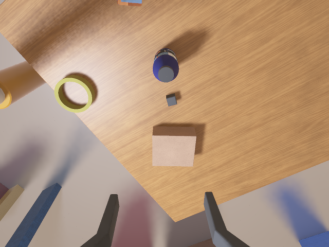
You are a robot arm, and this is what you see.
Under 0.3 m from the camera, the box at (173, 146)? no
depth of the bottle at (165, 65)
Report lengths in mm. 401 mm
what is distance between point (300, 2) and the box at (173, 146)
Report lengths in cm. 44.5 cm
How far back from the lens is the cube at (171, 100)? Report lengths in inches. 21.4 in
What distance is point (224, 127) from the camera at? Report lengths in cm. 61.2 cm
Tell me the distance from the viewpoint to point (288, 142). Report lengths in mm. 636 mm
